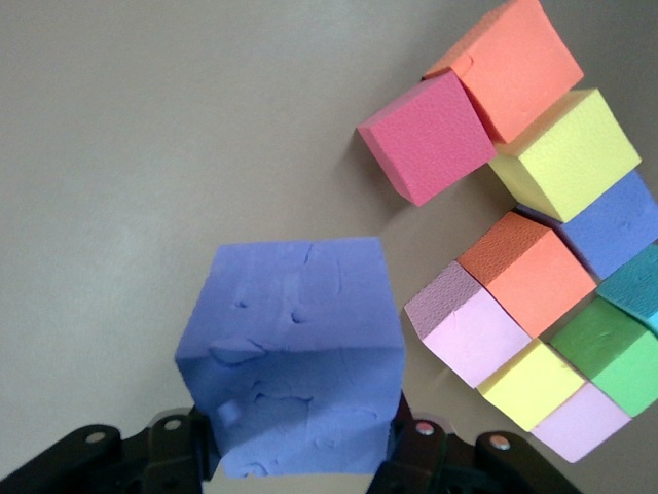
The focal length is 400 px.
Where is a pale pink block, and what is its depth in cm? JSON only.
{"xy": [460, 323], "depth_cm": 28.7}
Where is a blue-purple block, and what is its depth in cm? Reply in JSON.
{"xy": [291, 350], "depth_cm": 10.6}
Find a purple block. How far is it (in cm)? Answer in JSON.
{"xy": [588, 417], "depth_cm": 32.4}
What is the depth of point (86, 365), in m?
0.341
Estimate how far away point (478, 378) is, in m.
0.303
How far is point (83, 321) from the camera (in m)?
0.328
